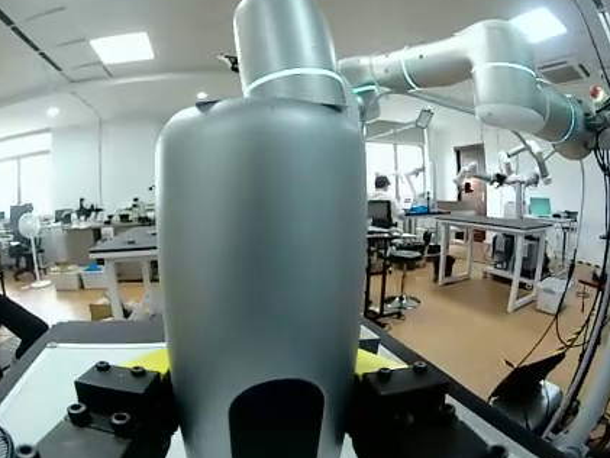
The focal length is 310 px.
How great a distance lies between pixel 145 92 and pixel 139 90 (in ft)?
0.318

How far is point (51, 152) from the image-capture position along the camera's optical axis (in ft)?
12.624

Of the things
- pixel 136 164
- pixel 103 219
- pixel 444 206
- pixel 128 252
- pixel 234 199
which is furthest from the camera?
pixel 444 206

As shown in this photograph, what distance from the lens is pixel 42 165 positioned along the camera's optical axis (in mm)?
3824

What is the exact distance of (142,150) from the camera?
4386 millimetres

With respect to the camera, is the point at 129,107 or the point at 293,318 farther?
the point at 129,107

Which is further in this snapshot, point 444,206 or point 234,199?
point 444,206

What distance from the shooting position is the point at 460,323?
2.189 m

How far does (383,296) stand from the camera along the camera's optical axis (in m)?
2.384

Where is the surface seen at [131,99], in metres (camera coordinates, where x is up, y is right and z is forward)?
(1.924, -2.454, 3.637)

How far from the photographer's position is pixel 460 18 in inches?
80.82

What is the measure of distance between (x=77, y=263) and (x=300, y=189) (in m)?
4.169

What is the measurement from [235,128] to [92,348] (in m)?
0.546

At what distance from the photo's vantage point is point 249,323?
0.216 ft

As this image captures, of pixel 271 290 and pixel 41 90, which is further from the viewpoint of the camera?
pixel 41 90

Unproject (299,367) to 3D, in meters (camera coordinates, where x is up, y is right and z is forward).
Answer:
(-0.033, -0.001, 0.069)

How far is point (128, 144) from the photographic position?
4.300m

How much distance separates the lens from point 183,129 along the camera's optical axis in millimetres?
66

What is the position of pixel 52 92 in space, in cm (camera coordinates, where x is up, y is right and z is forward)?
(179.5, -309.3, 259.1)

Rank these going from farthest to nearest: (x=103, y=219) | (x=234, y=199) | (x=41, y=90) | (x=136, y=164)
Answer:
1. (x=136, y=164)
2. (x=103, y=219)
3. (x=41, y=90)
4. (x=234, y=199)

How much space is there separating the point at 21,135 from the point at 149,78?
327.6cm

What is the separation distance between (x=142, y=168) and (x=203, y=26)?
2893 mm

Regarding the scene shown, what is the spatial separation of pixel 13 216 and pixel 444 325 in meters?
6.077
